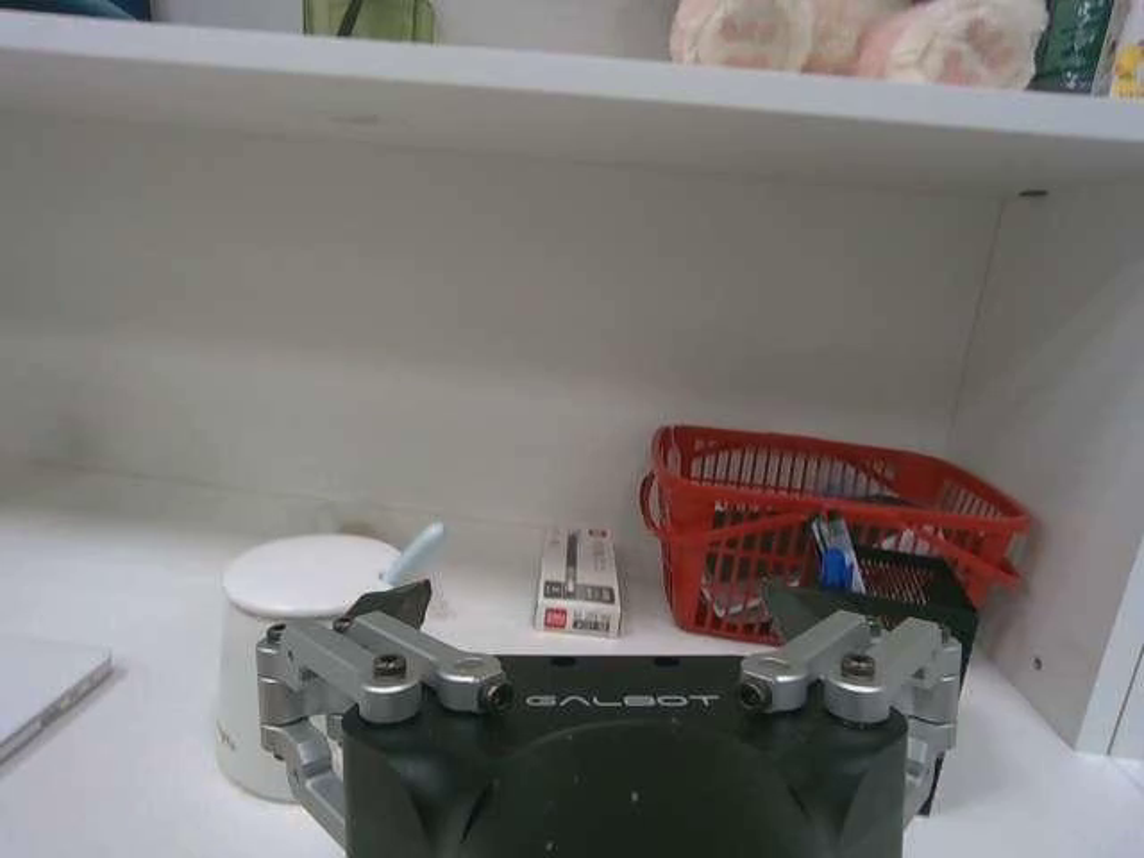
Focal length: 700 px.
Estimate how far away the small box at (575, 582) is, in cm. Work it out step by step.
Real size ≈ 5.8 cm
Endpoints: (538, 582), (619, 582)
Size in pixels = 619 - 538 = 81 px
Depth = focal length * real size / size in pixels = 700 * 5.8 / 81 = 50.1 cm
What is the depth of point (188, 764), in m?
0.325
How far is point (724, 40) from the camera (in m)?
0.359
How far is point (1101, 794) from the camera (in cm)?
36.8
